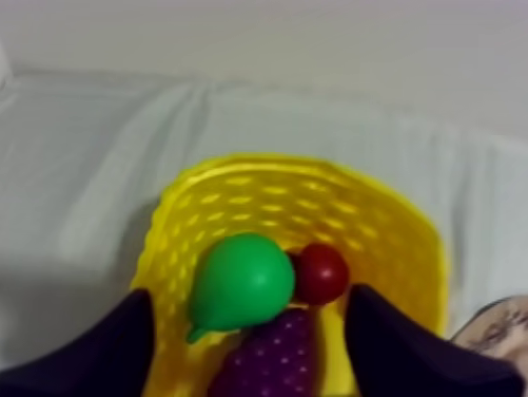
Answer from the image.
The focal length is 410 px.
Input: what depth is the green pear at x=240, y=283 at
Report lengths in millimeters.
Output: 289mm.
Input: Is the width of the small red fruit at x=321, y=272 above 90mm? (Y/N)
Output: N.
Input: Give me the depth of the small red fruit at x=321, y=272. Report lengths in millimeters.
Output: 310mm.
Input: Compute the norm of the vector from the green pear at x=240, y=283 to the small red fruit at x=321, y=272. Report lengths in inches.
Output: 2.6in.
